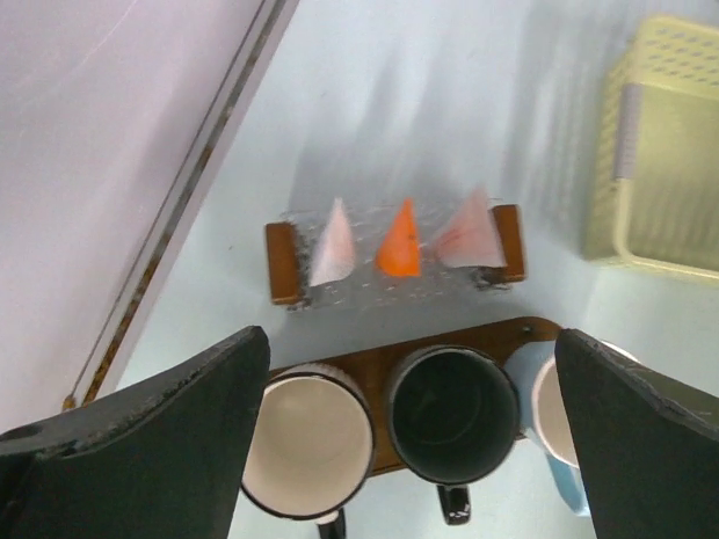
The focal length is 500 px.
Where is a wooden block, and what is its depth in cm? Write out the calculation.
Location: (281, 234)
Edge pixels: (278, 223), (287, 304)
Size in pixels = √((287 − 278)² + (304 − 223)²) = 81 px
Actual size ≈ 5.9 cm
Distance from the camera = focal length × actual size / size in pixels = 500 × 5.9 / 81 = 36.4 cm
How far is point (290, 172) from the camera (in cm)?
44.1
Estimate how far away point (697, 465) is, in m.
0.075
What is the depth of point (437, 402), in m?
0.407
